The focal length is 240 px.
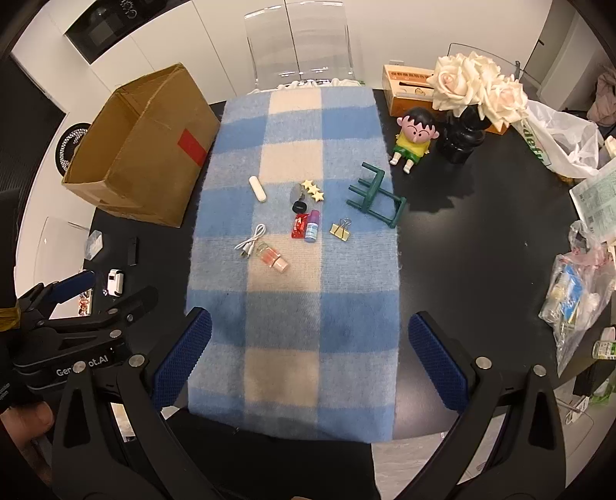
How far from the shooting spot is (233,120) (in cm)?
51.7

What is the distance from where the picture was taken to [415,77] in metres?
0.418

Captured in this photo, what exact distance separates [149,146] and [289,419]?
1.757 ft

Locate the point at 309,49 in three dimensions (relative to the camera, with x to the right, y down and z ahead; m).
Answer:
(0.005, -1.021, 0.941)

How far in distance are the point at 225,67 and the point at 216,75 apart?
0.283ft

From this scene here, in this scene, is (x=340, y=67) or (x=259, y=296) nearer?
(x=259, y=296)

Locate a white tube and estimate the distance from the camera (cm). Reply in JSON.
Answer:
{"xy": [258, 189], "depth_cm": 44.2}

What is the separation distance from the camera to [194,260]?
430 mm

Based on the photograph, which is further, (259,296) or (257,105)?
(257,105)

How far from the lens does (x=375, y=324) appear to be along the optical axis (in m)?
0.359

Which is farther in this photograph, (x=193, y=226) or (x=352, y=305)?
(x=193, y=226)

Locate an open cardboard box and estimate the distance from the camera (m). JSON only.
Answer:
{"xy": [143, 150], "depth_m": 0.308}

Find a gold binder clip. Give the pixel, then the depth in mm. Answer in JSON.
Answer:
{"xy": [341, 230], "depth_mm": 403}

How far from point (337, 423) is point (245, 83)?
1589mm

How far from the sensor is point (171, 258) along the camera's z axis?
44.1 centimetres

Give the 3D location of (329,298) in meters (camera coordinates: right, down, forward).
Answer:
(0.034, 0.090, 0.381)

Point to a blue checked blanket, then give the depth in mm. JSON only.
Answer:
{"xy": [293, 327], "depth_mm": 375}

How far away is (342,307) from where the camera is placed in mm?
374

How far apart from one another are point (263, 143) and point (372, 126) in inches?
9.55

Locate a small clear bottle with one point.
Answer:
(273, 260)

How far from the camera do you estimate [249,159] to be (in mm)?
475

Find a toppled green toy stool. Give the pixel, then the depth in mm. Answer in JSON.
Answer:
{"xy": [371, 193], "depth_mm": 352}

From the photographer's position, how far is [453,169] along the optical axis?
1.364 feet
